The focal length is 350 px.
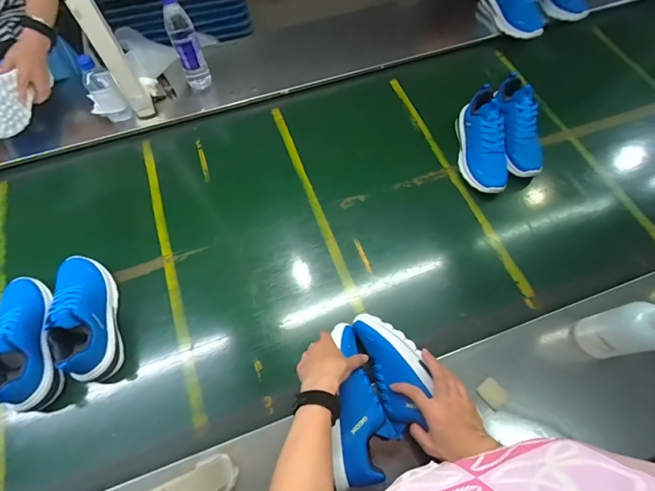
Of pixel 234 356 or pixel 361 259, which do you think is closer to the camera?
pixel 234 356

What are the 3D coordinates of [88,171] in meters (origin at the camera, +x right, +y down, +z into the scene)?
(-0.631, -0.196, 0.912)

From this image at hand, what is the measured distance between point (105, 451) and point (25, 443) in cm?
14.6

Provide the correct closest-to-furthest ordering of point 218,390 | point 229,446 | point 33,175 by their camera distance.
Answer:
point 229,446 < point 218,390 < point 33,175

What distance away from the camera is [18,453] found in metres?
0.616

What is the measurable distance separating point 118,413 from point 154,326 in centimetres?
16.8

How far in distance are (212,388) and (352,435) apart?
11.36 inches

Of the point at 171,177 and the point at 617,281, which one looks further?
the point at 171,177

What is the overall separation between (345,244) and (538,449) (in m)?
0.533

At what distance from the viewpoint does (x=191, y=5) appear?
177.9 centimetres

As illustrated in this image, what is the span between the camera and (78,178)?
0.901 meters

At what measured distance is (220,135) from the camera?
110.3cm

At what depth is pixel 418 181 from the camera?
890mm

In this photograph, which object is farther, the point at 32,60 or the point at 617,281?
the point at 617,281

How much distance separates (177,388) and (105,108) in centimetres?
72.1

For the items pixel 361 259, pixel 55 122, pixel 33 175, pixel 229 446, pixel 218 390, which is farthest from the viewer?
pixel 55 122

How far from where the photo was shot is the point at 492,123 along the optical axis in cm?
86.4

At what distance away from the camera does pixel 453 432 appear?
0.511 meters

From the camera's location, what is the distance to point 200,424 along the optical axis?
0.630 meters

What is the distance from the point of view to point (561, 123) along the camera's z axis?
1.107 metres

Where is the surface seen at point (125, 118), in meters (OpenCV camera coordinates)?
(-0.534, -0.334, 0.913)

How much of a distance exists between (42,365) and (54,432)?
12.3 cm

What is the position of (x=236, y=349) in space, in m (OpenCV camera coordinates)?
(-0.183, 0.208, 0.696)
